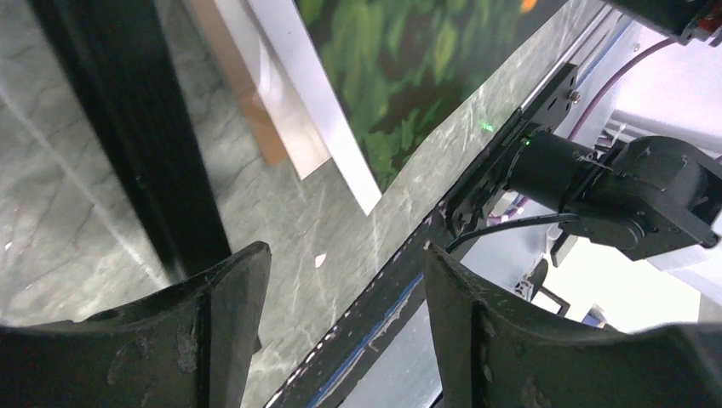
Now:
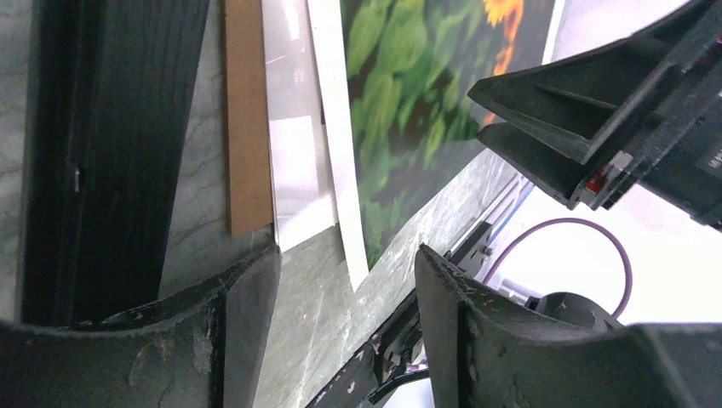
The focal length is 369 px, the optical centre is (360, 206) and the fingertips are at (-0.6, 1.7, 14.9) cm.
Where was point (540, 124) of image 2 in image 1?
out of view
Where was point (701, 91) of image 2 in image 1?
out of view
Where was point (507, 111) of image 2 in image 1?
out of view
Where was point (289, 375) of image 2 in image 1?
[361, 246]
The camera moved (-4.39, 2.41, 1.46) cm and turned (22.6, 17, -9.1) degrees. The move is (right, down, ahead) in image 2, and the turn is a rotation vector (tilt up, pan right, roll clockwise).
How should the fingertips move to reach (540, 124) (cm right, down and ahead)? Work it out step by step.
Same point in image 1: out of view, so can't triangulate
Depth ≈ 19.2 cm
Right of the camera = (x - centre x) × depth / focal length = (540 - 360) × 19.2 / 369 = 9.4 cm
Down from the camera = (y - centre y) × depth / focal length = (124 - 206) × 19.2 / 369 = -4.3 cm
Offset = (right, down, depth) - fingertips = (9.4, -4.3, 19.2) - (-0.6, 1.7, 14.9) = (10.0, -6.0, 4.3) cm
Would closing now pinch that exact spot? no
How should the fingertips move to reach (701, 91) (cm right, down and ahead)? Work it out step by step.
Same point in image 1: out of view, so can't triangulate
Depth ≈ 17.4 cm
Right of the camera ≈ 16.3 cm
Down from the camera ≈ -5.5 cm
Offset = (right, down, depth) - fingertips = (16.3, -5.5, 17.4) - (-0.6, 1.7, 14.9) = (16.9, -7.2, 2.5) cm
Would closing now pinch that exact spot? no
